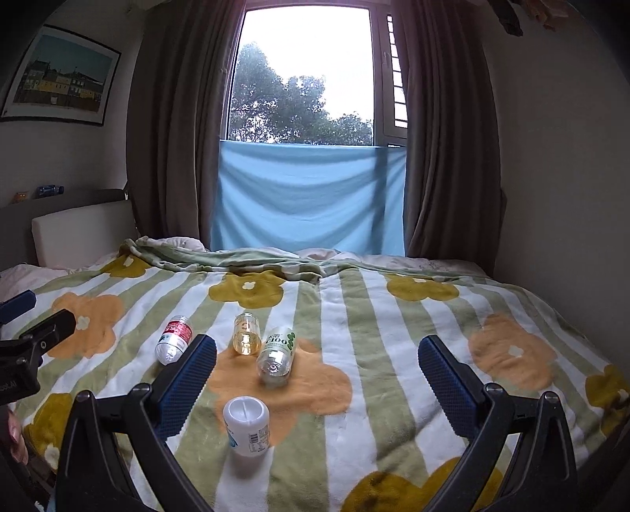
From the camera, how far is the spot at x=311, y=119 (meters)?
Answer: roughly 1.14 m
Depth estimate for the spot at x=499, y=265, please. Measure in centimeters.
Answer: roughly 106 cm
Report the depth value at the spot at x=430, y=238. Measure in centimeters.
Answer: roughly 116 cm
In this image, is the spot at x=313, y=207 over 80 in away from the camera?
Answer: no
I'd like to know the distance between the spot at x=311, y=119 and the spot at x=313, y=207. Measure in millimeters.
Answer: roughly 501 mm
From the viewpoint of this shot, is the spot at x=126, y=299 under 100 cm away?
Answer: yes
